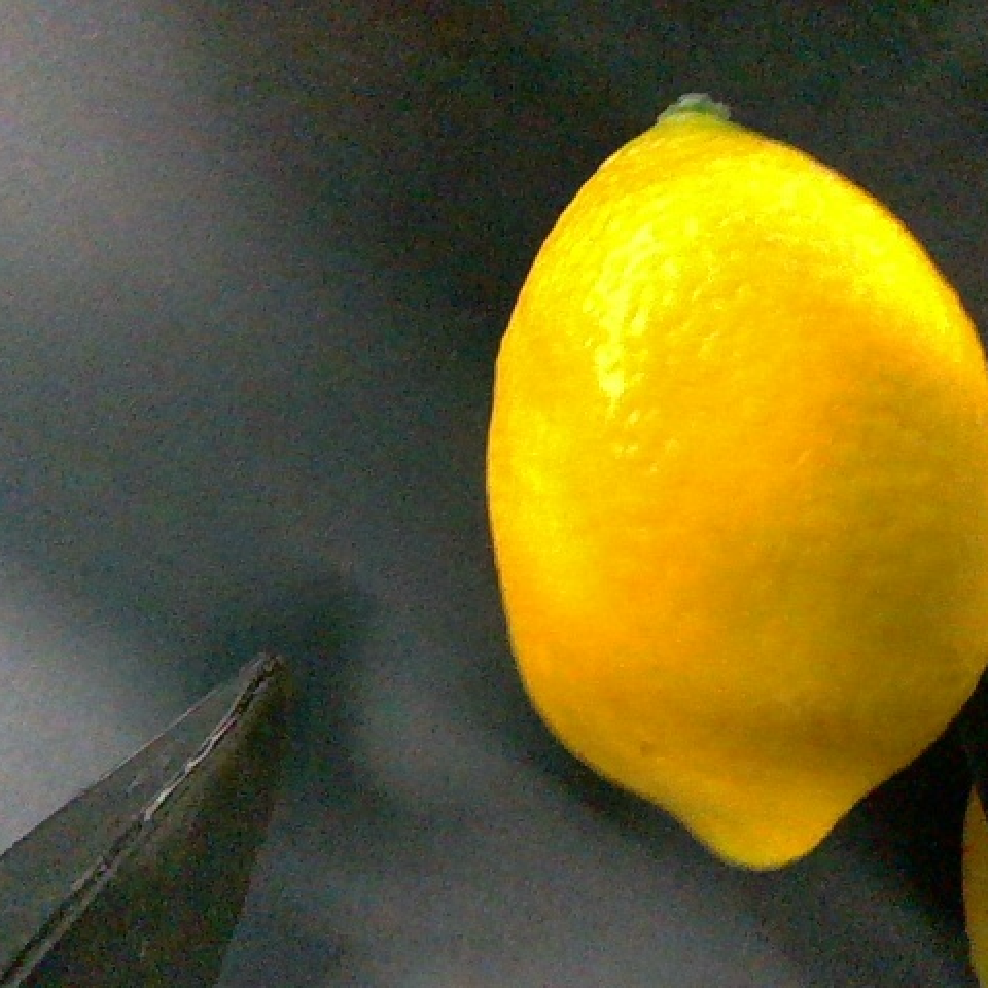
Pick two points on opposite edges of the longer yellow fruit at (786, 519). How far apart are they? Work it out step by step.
Physical size ≈ 6.2 cm
Edges: (509, 328), (987, 658)
Size in the image = √((987 - 509)² + (658 - 328)²) = 581 px
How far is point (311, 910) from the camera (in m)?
0.119
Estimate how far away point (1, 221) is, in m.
0.132
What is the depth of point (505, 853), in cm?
12.4
